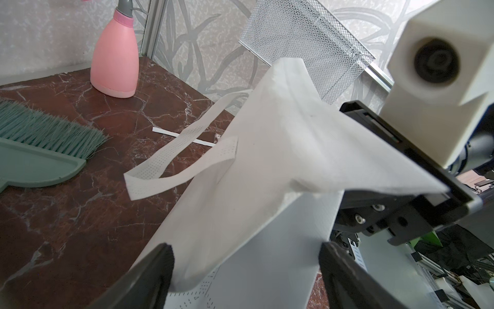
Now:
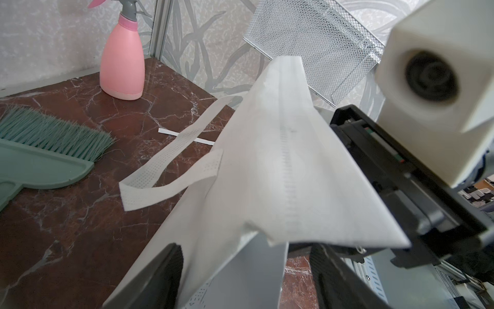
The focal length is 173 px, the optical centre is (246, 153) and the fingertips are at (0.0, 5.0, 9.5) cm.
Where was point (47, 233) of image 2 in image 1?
[36, 233]
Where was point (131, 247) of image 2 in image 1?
[127, 247]
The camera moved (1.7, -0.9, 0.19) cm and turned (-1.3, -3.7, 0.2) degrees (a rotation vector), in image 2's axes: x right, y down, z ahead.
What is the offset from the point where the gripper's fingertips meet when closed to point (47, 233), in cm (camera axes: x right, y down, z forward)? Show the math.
Match in image 1: (36, 233)
Lens distortion: small
Without the rotation = (36, 233) rotated by (1.3, 3.7, -0.2) degrees = (64, 224)
Shift in x = 64 - 47 = 17 px
Pixels from centre = 64 - 246 = -182 px
Depth = (focal length * move right - pixels from centre * move ahead) / shift = (173 * 1.7 - (-182) * 0.19) / 17 = (294.1 - (-34.58)) / 17 = 328.68 / 17 = 19.3 cm
Right of the camera ~ -22.2 cm
Down from the camera ~ 8.4 cm
From the fingertips = (right, down, depth) - fingertips = (-22.2, 8.4, 19.3) - (0.0, 5.0, 9.5) = (-22.2, 3.4, 9.8) cm
Between the fingers? no
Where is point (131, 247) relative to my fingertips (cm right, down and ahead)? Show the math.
Match in image 1: (127, 247)
Lens distortion: small
Without the rotation = (127, 247) rotated by (1.3, 3.7, -0.2) degrees = (144, 239)
Shift in x = 144 - 131 = 13 px
Pixels from centre = 144 - 246 = -102 px
Depth = (focal length * move right - pixels from centre * move ahead) / shift = (173 * 1.7 - (-102) * 0.19) / 13 = (294.1 - (-19.38)) / 13 = 313.48 / 13 = 24.1 cm
Right of the camera ~ -16.0 cm
Down from the camera ~ 12.2 cm
From the fingertips = (right, down, depth) - fingertips = (-16.0, 12.2, 24.1) - (0.0, 5.0, 9.5) = (-16.0, 7.2, 14.6) cm
Between the fingers? no
